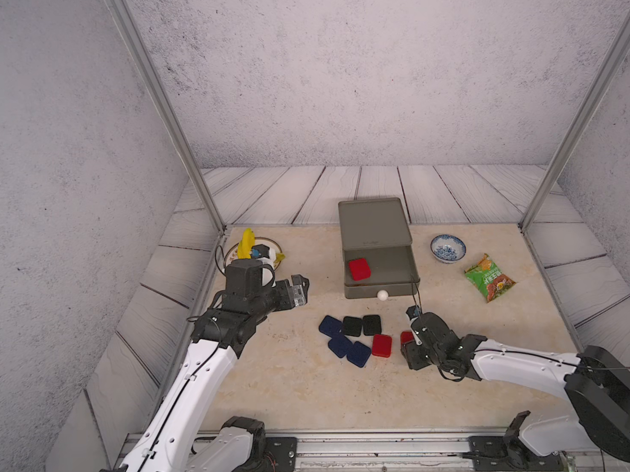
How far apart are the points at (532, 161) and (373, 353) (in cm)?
80.8
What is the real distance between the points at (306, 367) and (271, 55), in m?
0.83
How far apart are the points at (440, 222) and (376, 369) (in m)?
0.64
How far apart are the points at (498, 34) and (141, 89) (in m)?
0.92
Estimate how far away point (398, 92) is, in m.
0.91
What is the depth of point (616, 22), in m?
0.78
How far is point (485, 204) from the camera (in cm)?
121.0
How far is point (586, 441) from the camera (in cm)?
48.9
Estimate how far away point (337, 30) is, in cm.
79.2
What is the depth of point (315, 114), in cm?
95.0
